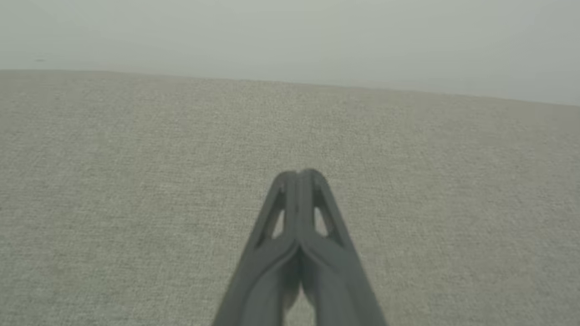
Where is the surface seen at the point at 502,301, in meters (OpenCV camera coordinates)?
(0.113, 0.073, 0.211)

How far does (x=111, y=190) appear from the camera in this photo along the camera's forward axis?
267 millimetres

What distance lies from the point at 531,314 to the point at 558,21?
52.5cm

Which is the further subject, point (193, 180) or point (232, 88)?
point (232, 88)

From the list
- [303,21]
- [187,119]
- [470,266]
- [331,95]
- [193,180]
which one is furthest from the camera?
[303,21]

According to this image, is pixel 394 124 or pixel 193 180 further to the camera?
pixel 394 124

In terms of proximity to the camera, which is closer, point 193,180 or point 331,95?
point 193,180

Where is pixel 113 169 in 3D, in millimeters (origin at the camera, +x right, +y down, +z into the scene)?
(-118, 4, 285)

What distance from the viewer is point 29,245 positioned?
0.752 ft

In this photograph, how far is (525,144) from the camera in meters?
0.34

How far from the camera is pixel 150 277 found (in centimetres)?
21.5

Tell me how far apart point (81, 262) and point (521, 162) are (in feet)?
1.02

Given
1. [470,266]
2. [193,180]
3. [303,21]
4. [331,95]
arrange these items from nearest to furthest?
[470,266]
[193,180]
[331,95]
[303,21]

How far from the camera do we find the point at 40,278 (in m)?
0.21

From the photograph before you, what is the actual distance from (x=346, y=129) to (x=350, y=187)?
0.08 meters

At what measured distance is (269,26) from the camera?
0.57 metres

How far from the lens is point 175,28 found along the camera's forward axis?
1.904 ft

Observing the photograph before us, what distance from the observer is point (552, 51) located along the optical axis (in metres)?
0.59

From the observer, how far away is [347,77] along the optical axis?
61.5cm

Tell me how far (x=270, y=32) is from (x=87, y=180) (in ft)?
1.24

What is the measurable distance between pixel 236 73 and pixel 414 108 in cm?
31.3

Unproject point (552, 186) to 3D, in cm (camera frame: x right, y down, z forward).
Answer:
(19.5, 1.8, 29.1)

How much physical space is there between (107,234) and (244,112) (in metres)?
0.17
